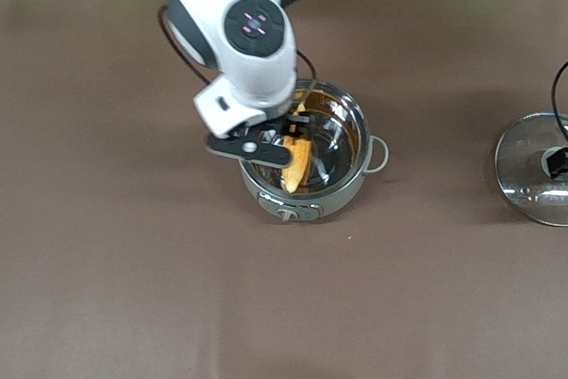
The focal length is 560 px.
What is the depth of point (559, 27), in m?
1.214
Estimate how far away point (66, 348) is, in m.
1.010
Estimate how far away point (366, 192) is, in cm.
108.9
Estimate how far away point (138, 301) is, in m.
1.036
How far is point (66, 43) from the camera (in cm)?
123.3
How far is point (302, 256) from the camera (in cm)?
105.7
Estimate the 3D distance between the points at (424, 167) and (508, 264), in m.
0.238
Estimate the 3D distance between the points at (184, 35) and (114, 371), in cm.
66.3
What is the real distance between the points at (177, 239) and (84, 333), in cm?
23.3
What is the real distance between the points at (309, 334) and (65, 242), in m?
0.499
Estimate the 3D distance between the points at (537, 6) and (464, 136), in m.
0.366
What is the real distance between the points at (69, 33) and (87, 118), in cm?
22.2
